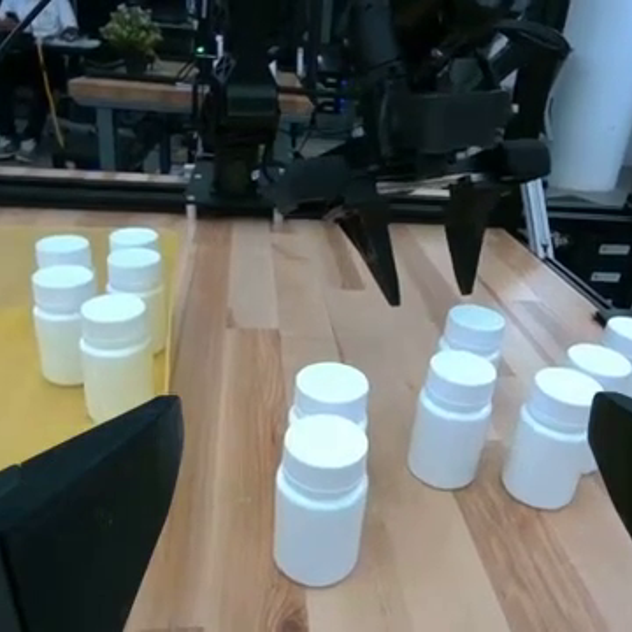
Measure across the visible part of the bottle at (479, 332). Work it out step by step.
Actual span ~ 3.6 cm
Edges: (446, 324), (503, 339)
Span in the image = sqrt((503 - 446)**2 + (339 - 324)**2) = 59 px
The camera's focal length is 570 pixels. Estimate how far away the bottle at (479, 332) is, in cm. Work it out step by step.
Distance from the camera = focal length * actual span / span in the image = 570 * 3.6 / 59 = 34.8 cm
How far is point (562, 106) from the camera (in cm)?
374.0
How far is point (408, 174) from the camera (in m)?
0.370
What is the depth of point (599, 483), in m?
0.337
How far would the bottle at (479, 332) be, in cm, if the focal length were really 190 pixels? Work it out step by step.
Distance from the camera = focal length * actual span / span in the image = 190 * 3.6 / 59 = 11.6 cm
